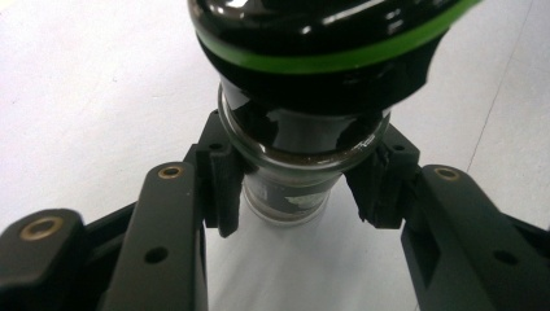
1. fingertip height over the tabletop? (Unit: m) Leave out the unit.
0.037
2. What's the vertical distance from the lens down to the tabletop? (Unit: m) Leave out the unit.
0.134
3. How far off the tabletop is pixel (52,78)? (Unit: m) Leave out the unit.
0.000
